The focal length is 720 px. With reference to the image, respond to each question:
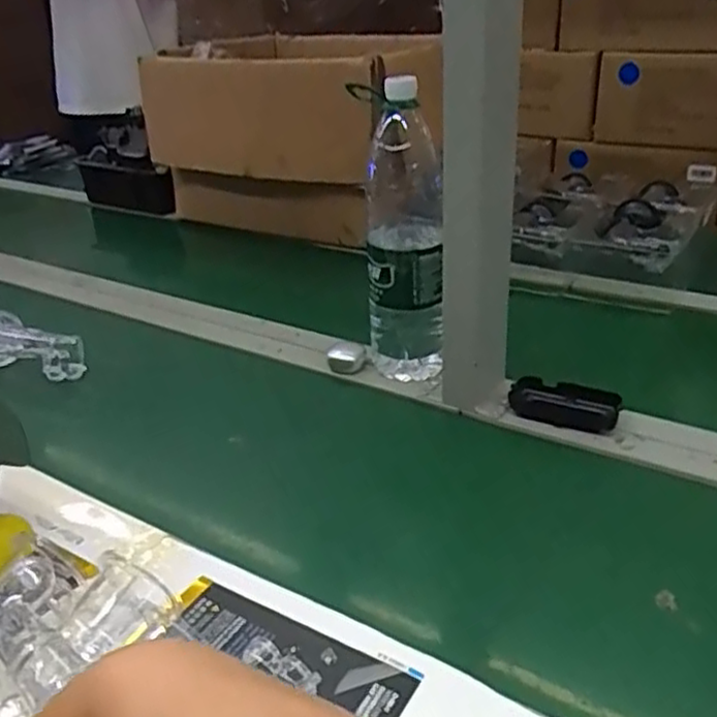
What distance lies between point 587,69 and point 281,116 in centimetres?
98.0

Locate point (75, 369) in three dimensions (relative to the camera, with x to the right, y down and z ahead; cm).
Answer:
(-35.3, 1.4, 89.7)

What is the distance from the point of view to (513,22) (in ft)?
2.00

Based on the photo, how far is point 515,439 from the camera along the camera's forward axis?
95.3 cm

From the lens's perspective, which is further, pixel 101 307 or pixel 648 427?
pixel 101 307

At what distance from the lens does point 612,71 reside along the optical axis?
5.536 ft

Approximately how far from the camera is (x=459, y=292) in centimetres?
71.2

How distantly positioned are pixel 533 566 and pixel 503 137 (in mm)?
609

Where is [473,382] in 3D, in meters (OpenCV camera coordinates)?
(0.122, 0.026, 0.761)

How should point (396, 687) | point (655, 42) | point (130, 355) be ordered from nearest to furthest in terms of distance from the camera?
point (396, 687)
point (130, 355)
point (655, 42)

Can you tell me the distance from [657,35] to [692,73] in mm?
118

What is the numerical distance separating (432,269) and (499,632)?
1.872 ft

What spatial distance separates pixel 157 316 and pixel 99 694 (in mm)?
881

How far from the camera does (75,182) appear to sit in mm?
1821

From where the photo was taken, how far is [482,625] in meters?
1.03

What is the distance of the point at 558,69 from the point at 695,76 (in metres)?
0.30

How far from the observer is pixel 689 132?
1664mm

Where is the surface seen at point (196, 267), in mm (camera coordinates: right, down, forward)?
(-310, -176, 1379)

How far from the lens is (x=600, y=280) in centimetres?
102.8

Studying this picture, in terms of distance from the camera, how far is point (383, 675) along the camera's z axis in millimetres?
480

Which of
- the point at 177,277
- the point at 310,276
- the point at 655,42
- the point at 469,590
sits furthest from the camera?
the point at 655,42

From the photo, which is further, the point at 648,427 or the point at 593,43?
the point at 593,43
